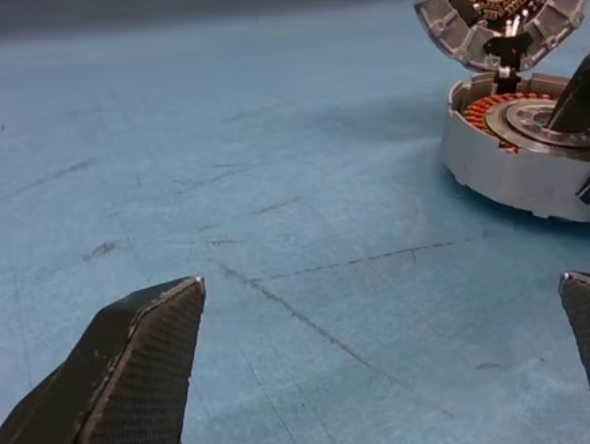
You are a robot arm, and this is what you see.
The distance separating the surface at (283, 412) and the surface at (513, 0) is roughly 20.9 centimetres.
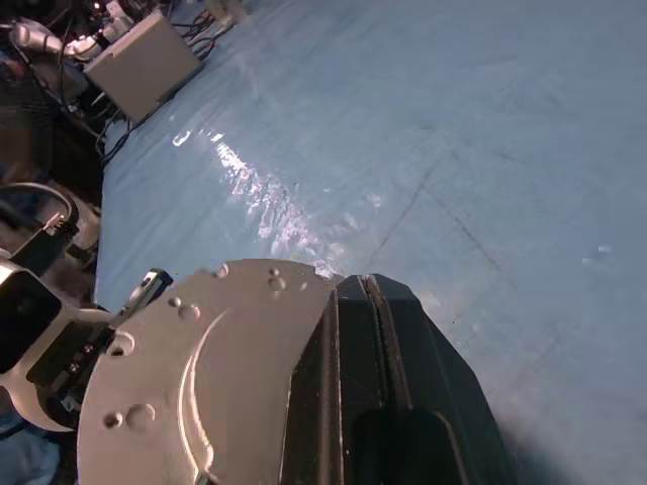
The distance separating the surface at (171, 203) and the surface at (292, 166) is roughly 17.3 centimetres.
